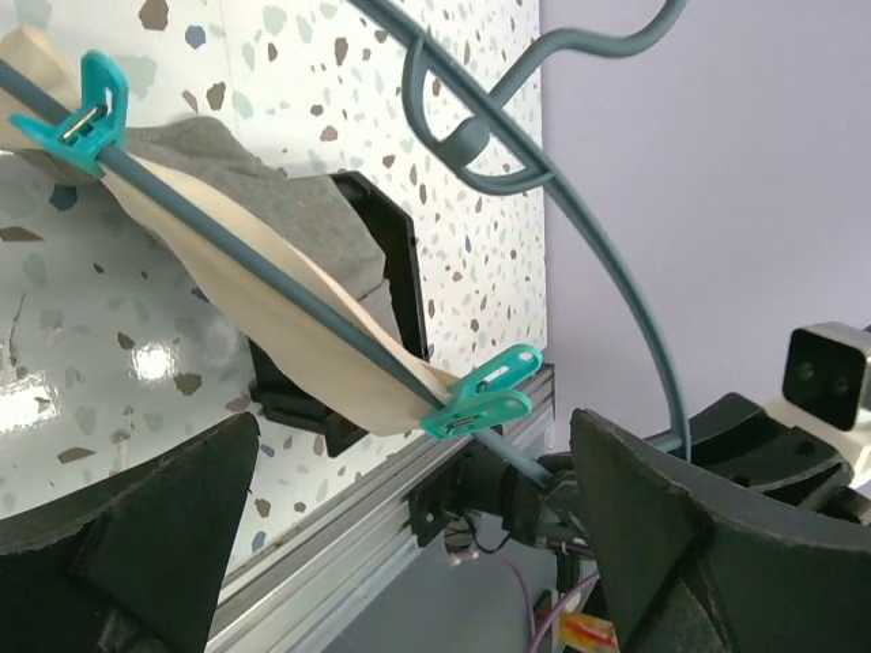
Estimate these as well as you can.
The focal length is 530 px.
how much left or right till im lined up with the blue clip near [76, 142]
Left by 95mm.
Relative to the hand, does the teal clip near [485, 402] fall on the left or right?
Right.
Does the TCP fall short of the blue clip near [76, 142] after 32mm along its heading?
Yes.
